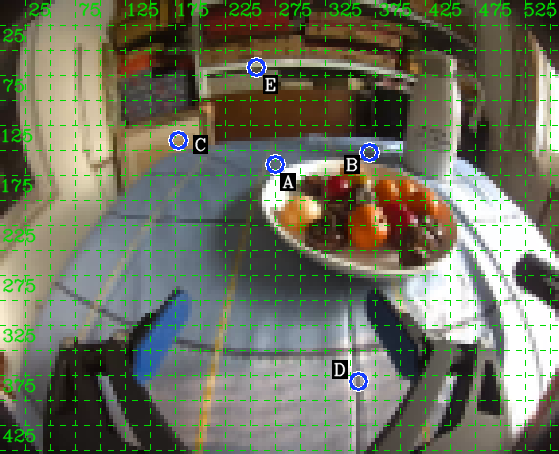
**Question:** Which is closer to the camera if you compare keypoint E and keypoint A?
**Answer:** keypoint A

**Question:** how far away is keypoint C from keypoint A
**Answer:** approx. 89.4cm

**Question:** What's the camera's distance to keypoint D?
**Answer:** approx. 12.0cm

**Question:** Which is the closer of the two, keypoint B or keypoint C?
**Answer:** keypoint B

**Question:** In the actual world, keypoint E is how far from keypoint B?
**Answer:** approx. 86.8cm

